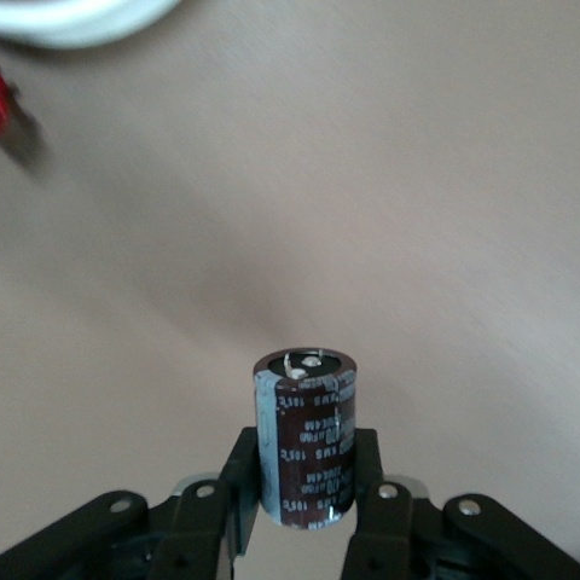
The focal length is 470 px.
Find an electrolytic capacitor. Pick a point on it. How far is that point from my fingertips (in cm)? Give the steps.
Where the fingertips would meet: at (307, 472), depth ≈ 16.4 cm
Electrolytic capacitor: at (305, 386), depth ≈ 12.4 cm
Forward = object depth - fingertip depth = 12.4 - 16.4 = -4.0 cm
Right of the fingertips ≈ 0.2 cm
Down from the fingertips ≈ -3.8 cm
Straight-line distance = √(forward² + right² + down²) = √((-4.0)² + 0.2² + (-3.8)²) = 5.5 cm
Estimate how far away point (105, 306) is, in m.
0.220
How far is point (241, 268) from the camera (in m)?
0.216
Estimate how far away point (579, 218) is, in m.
0.210
